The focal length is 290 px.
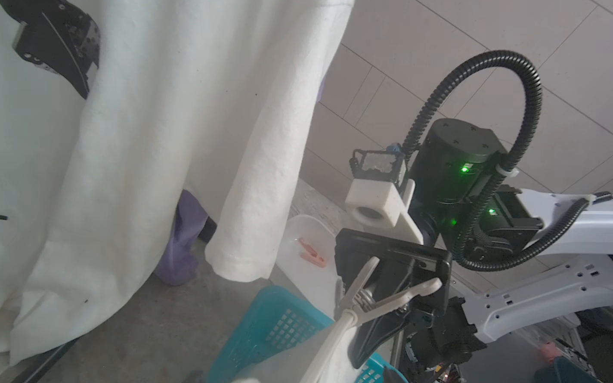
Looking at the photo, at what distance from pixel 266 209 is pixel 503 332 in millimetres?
466

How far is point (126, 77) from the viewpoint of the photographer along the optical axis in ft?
0.628

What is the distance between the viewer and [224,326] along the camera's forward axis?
440 millimetres

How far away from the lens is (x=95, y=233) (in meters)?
0.272

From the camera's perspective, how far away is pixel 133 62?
188mm

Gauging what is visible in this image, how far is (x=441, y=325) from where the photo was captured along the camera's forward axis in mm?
507

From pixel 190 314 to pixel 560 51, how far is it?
0.786 metres

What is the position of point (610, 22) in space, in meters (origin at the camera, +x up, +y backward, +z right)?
(0.269, -0.541, 0.518)

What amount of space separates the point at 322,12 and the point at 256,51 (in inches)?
2.10

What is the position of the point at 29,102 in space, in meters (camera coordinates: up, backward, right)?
(0.065, -0.222, -0.218)

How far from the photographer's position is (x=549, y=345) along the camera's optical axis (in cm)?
78.7

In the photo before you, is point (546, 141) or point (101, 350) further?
point (546, 141)

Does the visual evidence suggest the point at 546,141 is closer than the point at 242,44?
No

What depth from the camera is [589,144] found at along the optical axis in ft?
2.014

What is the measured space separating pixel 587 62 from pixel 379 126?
14.99 inches

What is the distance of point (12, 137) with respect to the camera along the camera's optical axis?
228mm

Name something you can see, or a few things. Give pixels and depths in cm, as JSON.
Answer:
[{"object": "pale grey clothespin", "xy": [391, 304], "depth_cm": 20.7}]

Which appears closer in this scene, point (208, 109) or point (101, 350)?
point (208, 109)
